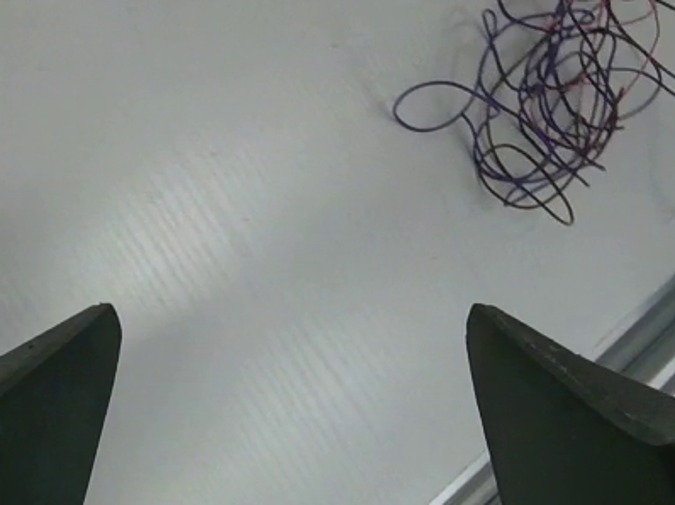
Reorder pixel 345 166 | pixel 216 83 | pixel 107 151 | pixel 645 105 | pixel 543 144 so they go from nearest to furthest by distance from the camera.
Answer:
pixel 107 151 → pixel 216 83 → pixel 345 166 → pixel 543 144 → pixel 645 105

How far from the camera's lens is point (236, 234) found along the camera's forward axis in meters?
0.315

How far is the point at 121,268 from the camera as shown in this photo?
0.954ft

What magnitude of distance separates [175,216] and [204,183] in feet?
0.068

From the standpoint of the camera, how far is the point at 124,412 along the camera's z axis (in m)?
0.290

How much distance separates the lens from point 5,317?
0.269 meters

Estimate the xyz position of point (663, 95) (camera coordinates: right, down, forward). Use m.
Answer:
(0.206, -0.100, 0.438)

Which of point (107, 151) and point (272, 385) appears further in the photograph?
point (272, 385)

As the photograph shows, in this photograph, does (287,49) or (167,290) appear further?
(287,49)

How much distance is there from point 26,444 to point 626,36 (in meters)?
0.432

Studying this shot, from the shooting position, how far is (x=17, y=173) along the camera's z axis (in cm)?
27.4

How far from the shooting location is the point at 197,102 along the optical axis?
1.015 ft

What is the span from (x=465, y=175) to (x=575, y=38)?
120 mm

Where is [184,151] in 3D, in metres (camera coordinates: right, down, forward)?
(-0.074, -0.046, 0.305)

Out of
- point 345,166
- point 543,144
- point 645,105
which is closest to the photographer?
point 345,166

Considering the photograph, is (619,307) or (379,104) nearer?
(379,104)

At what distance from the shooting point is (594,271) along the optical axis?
0.410 metres

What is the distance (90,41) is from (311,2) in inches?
4.43

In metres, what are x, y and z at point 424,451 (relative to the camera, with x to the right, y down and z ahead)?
(0.044, 0.106, 0.357)

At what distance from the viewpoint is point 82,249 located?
284 mm

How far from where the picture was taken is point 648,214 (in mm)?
429

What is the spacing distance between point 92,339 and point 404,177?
9.74 inches
